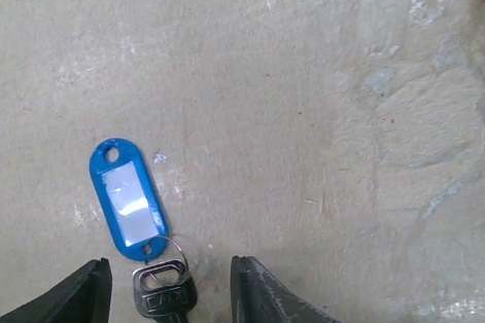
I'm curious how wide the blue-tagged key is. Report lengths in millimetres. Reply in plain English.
Maybe 23 mm.
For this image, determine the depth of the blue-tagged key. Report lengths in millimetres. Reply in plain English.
173 mm or so.
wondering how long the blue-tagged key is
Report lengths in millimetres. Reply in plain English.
49 mm, roughly.
